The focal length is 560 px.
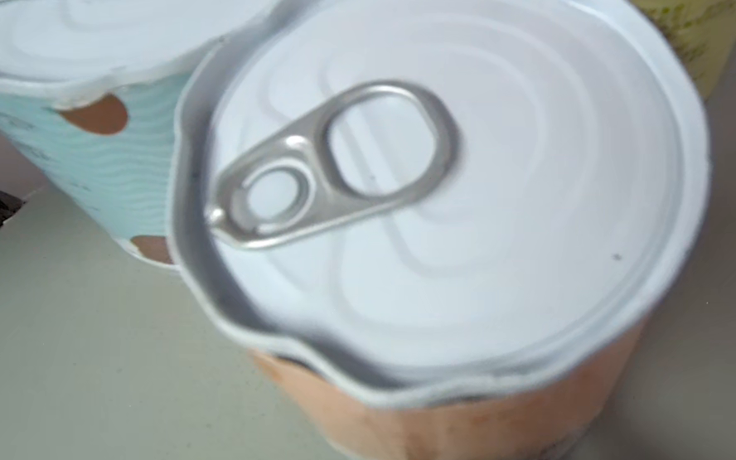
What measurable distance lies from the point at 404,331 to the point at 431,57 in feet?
0.140

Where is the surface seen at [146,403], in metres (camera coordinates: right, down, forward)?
(-0.044, 0.033, 0.133)

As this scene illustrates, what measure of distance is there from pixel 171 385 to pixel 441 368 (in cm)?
8.5

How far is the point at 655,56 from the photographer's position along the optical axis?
0.078 meters

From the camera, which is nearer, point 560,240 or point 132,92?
point 560,240

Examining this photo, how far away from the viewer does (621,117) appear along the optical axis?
7.6cm

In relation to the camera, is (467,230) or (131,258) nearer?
(467,230)

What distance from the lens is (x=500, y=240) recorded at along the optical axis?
72 millimetres

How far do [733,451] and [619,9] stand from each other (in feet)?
0.278

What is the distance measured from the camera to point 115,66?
98 mm

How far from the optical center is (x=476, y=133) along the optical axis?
0.080 metres

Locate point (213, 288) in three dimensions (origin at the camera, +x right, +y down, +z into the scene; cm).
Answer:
(-1.9, 0.6, 7.7)

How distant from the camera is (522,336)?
6.5cm

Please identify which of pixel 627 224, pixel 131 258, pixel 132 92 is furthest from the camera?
pixel 131 258

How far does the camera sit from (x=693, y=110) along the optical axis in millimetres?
72

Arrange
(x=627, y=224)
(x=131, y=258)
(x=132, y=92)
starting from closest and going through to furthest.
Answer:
(x=627, y=224)
(x=132, y=92)
(x=131, y=258)

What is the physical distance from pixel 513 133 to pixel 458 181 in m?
0.011

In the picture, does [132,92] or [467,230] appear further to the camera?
[132,92]

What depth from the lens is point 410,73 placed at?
8.7cm

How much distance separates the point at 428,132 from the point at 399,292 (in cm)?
2.4

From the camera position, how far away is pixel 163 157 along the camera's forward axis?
0.111 m

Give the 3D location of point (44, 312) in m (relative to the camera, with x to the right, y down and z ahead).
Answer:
(-0.072, 0.017, 0.148)

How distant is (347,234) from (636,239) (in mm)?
38
